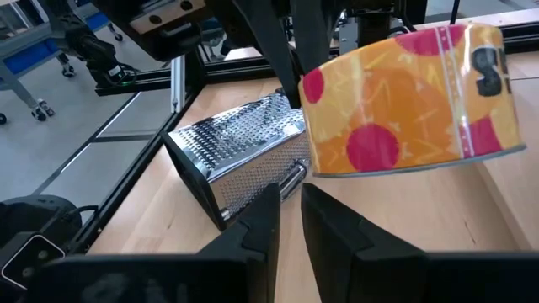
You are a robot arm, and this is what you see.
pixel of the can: 404,100
